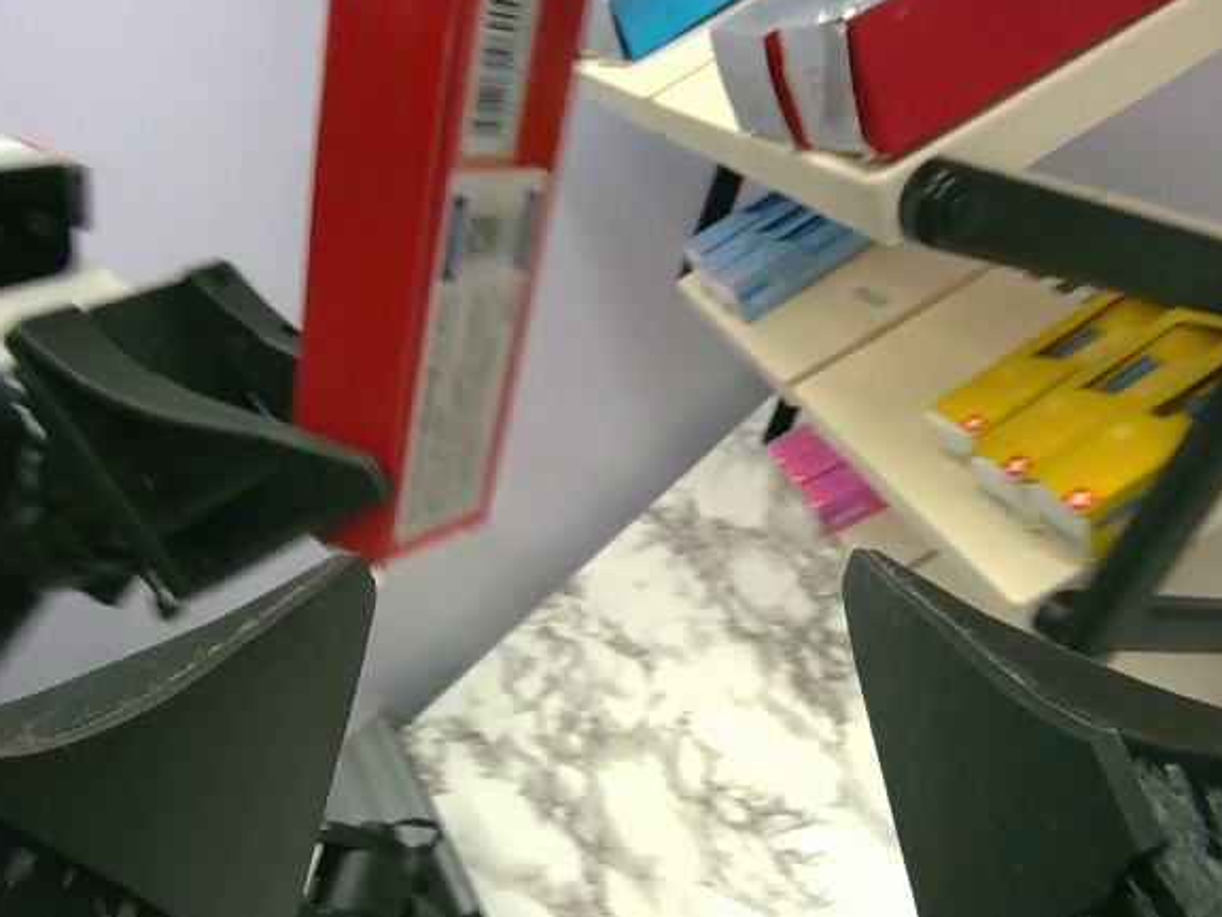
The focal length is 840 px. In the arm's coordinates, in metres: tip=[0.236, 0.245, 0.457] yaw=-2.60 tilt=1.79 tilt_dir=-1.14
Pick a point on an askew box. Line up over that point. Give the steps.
Askew box: at (450, 43)
Spot straight below the gripper: below the image
Gap right in the image ~ 0.001 m
Gap up in the image ~ 0.096 m
Image right, in the arm's axes = (cos(yaw), sin(yaw)) = (cos(-2.60), sin(-2.60)) = (-0.857, -0.516)
Image up, in the arm's axes = (-sin(yaw), cos(yaw)) = (0.516, -0.857)
Move = gap right * image right + gap up * image up = 0.001 * (-0.857, -0.516) + 0.096 * (0.516, -0.857) = (0.049, -0.083) m
Target = tip + move = (0.236, 0.245) + (0.049, -0.083) = (0.285, 0.162) m
Length of the move = sqrt(0.049**2 + (-0.083)**2) = 0.096 m
Lined up already (within 0.02 m)? 0.096 >= 0.02, so no
